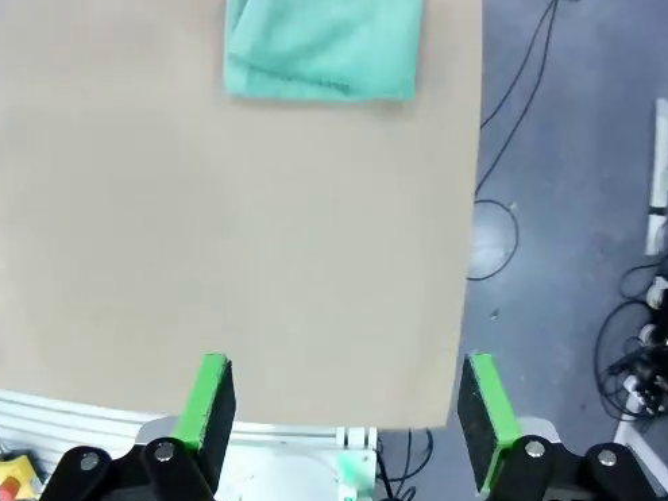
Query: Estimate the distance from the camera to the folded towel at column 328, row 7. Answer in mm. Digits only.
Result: 397
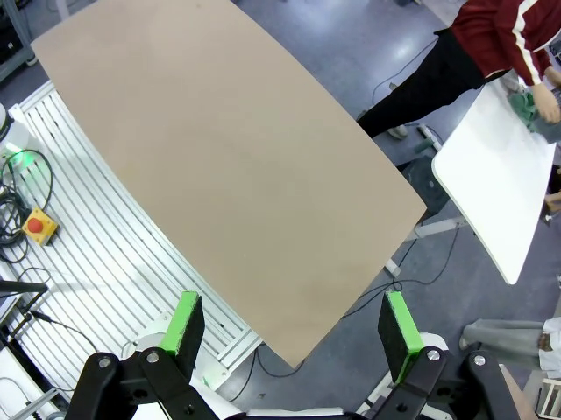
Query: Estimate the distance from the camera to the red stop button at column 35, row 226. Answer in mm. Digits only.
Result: 613
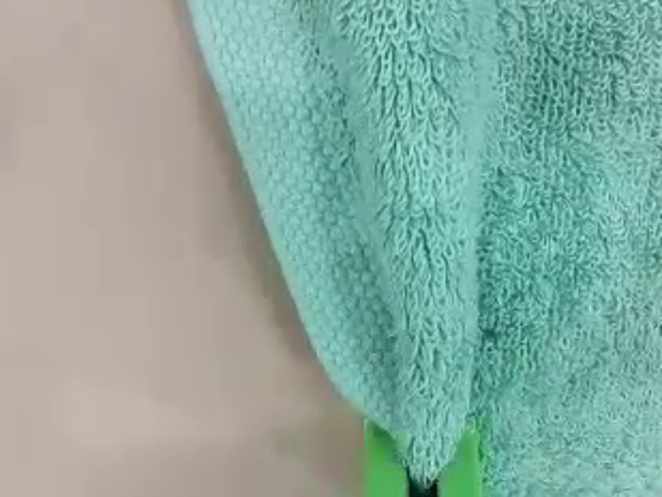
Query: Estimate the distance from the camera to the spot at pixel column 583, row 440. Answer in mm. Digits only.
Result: 144
